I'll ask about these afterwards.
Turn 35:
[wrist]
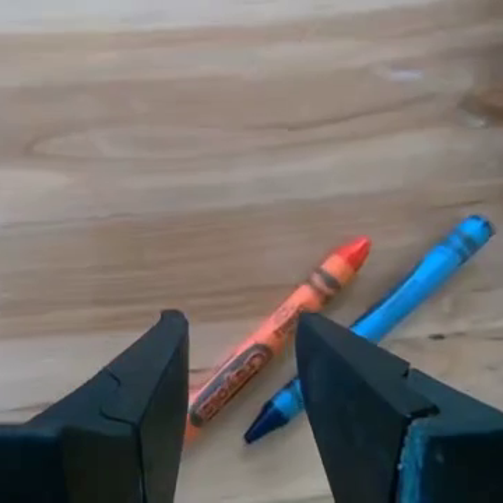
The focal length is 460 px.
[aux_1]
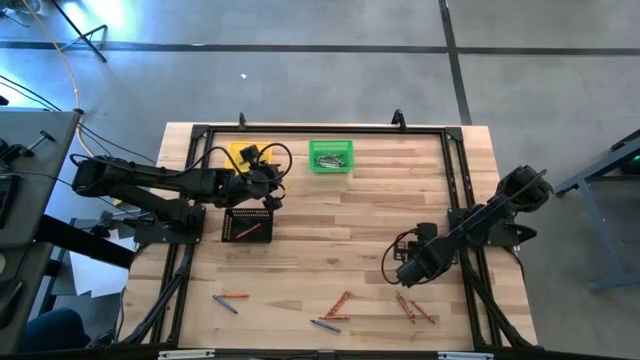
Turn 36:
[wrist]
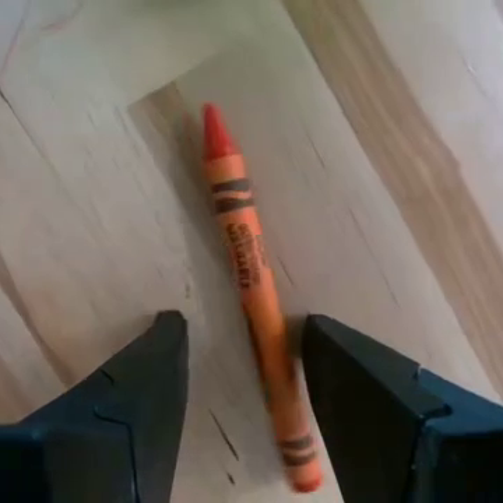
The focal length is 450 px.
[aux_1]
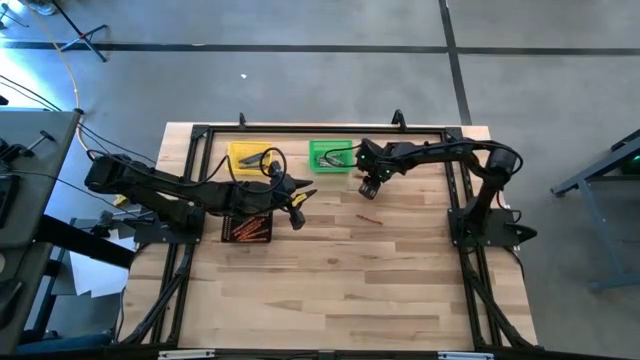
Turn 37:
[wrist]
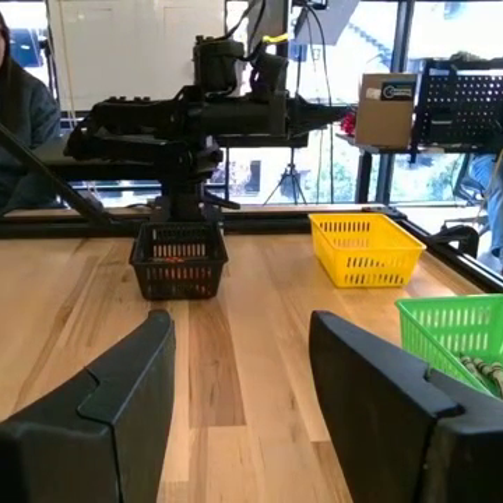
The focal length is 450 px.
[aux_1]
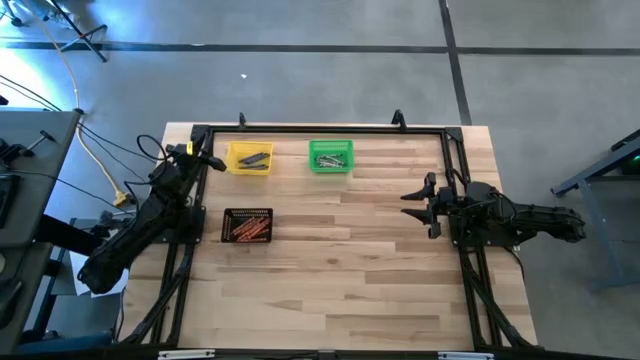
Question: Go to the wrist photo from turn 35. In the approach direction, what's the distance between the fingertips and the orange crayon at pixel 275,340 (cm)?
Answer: 1.4 centimeters.

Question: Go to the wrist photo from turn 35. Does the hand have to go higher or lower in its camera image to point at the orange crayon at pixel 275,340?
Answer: Down.

